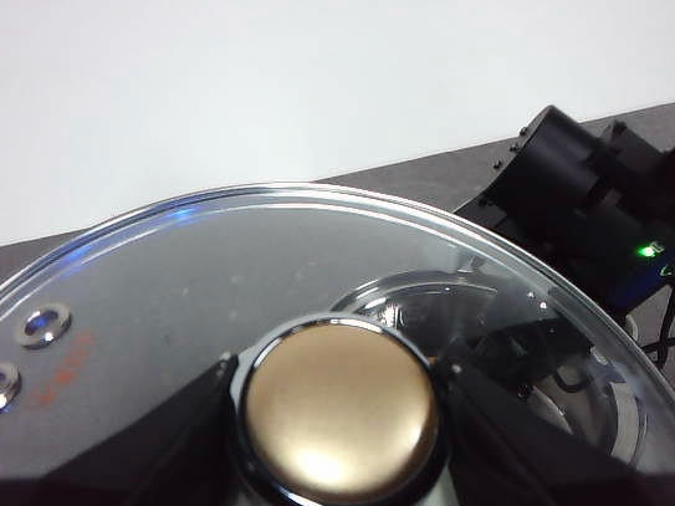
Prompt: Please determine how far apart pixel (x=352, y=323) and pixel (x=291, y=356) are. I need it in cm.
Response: 1.5 centimetres

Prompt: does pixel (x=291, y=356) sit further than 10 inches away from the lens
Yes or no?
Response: no

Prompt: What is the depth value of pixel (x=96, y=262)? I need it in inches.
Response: 7.4 inches

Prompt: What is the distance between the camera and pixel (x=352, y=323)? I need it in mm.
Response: 119 millimetres

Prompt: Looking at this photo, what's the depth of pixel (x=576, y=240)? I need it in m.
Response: 0.321 metres

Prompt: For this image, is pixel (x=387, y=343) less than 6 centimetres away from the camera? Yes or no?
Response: no

